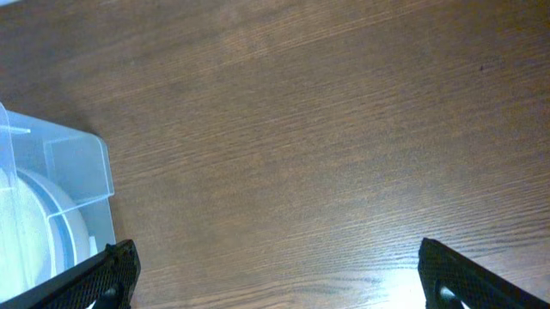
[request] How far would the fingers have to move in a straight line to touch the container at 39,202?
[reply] Around 26.7 centimetres.
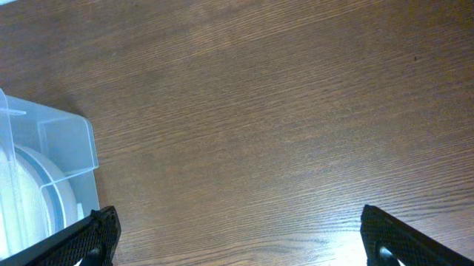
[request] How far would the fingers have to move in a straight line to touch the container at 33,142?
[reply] Around 35.6 centimetres.
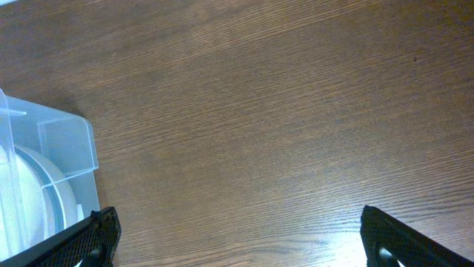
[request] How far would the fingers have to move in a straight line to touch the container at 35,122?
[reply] Around 36.2 centimetres.
